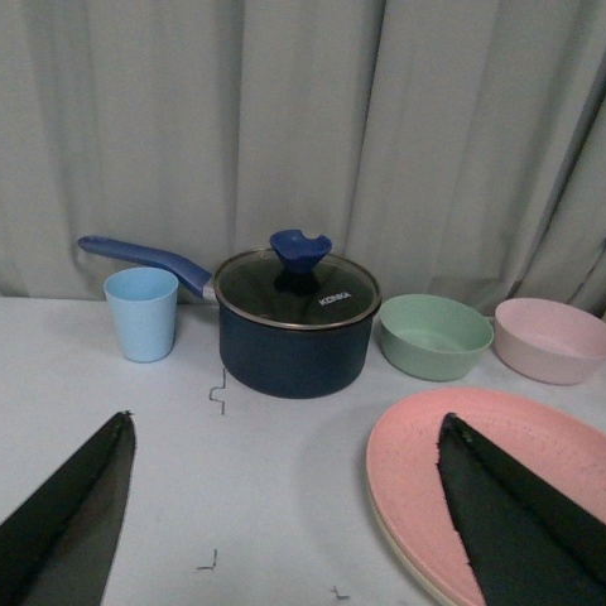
- tool-frame up/down offset to the pink plate seen at (407, 467): 0.249 m down.
- left or right from the fingertips to the pink plate seen at (407, 467): Right.
- fingertip approach distance the pink plate seen at (407, 467): 0.215 m.
